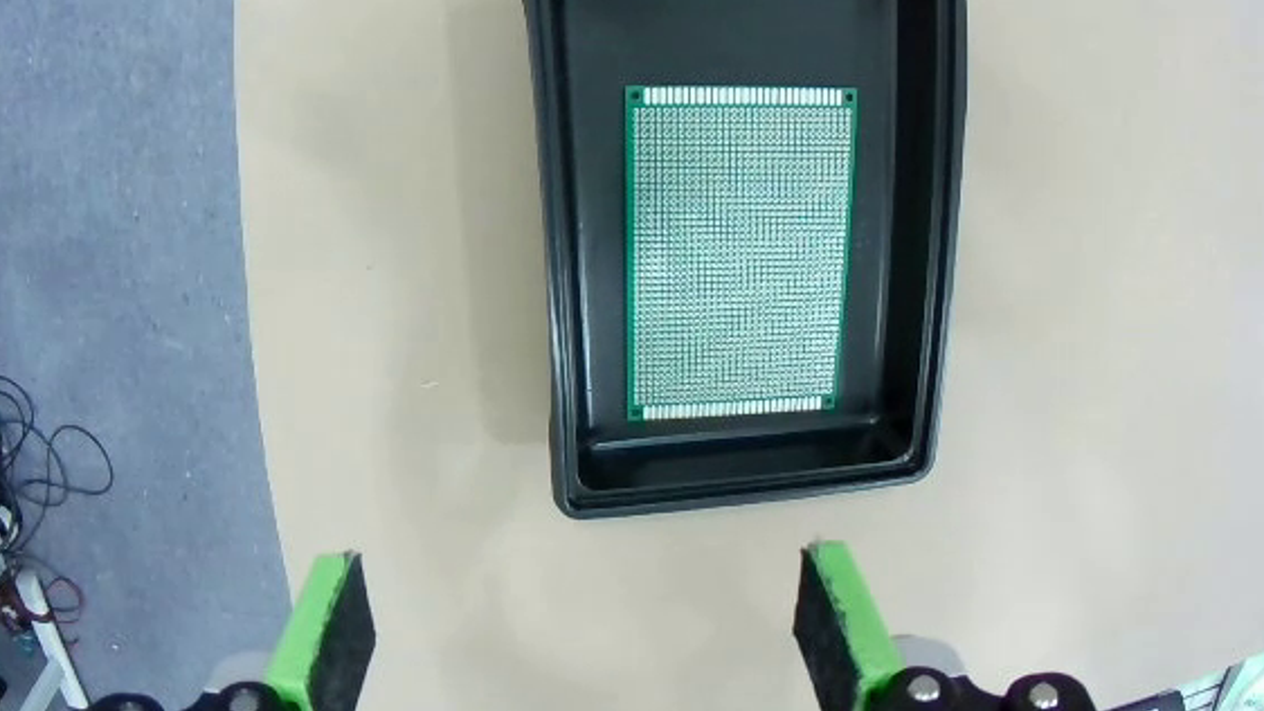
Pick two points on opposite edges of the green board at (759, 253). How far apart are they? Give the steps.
Real size ≈ 7.9 cm
Edges: (628, 253), (849, 253)
Apparent size = 849 − 628 = 221 px
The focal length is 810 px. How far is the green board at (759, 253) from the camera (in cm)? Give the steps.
Distance from the camera = focal length × real size ÷ apparent size = 810 × 7.9 ÷ 221 = 29.0 cm
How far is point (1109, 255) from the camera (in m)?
0.286
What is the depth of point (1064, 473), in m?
0.320
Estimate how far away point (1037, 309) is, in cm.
29.1
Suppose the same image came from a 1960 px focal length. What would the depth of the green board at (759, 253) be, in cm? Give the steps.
Distance from the camera = focal length × real size ÷ apparent size = 1960 × 7.9 ÷ 221 = 70.1 cm
